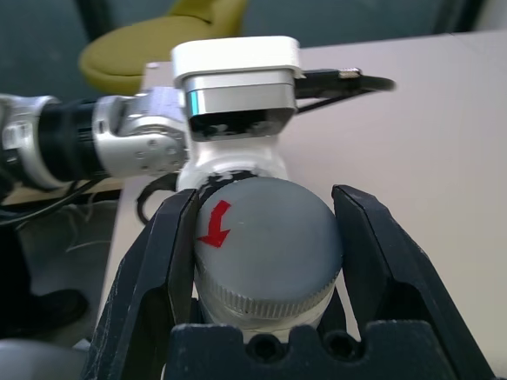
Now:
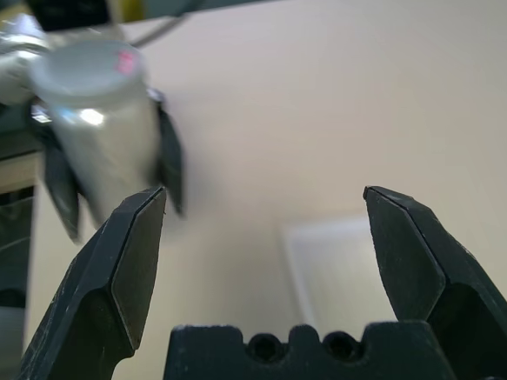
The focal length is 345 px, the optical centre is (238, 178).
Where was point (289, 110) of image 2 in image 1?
[410, 186]
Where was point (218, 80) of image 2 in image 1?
[325, 135]
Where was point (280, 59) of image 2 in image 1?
[396, 117]
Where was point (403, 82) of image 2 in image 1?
out of view
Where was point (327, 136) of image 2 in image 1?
[461, 230]
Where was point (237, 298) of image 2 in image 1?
out of view
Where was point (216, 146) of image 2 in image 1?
hidden
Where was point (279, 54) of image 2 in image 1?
[395, 110]
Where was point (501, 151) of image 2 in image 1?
out of view
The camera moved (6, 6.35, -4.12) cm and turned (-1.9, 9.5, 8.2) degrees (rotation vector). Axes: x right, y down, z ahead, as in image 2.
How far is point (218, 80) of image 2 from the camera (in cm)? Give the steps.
Same point in image 1: (325, 135)
Lens distortion: small
Without the rotation = (325, 135) rotated by (1.9, -9.5, -8.2) degrees = (259, 117)
Disparity in x = 259 - 218 = 41 px
Pixels from centre = 259 - 238 = 21 px
Depth = (focal length × move right - pixels from centre × move ahead) / disparity = (345 × 6 - 21 × (-4.12)) / 41 = (2070 - (-86.52)) / 41 = 2156.52 / 41 = 52.6 cm
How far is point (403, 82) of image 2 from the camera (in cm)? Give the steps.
Same point in image 1: out of view, so can't triangulate
Depth by eye ≈ 49.7 cm
